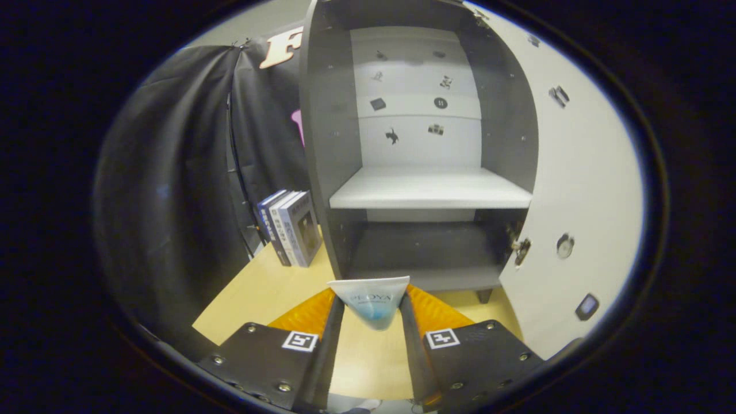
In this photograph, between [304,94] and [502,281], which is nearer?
[304,94]

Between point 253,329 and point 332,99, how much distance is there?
370 millimetres

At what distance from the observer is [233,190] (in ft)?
2.595

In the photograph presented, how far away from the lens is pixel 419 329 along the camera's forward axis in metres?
0.078

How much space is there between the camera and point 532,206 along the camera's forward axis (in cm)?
22.1

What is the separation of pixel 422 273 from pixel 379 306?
0.283 metres

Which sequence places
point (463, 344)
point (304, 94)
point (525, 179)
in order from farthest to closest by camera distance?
point (525, 179)
point (304, 94)
point (463, 344)

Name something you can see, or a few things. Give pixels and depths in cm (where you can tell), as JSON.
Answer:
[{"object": "grey cabinet", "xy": [322, 144], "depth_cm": 26.1}, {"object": "wooden table", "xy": [258, 292], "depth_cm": 48.9}, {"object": "hinge", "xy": [520, 245], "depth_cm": 24.9}, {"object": "black cloth wall", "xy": [172, 190]}]

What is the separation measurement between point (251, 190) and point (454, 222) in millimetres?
893

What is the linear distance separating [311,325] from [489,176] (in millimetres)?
438

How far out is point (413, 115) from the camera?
1.449 feet

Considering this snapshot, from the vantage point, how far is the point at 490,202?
248 mm

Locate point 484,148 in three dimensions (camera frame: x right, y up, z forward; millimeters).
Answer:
(311, 210, 423)

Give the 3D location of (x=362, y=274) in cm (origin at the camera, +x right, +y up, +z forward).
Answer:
(-1.9, -14.8, 38.7)

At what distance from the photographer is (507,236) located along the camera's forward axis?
0.323m

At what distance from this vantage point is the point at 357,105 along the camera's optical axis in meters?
0.447

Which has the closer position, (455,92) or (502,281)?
(502,281)

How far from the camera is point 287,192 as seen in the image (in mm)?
620
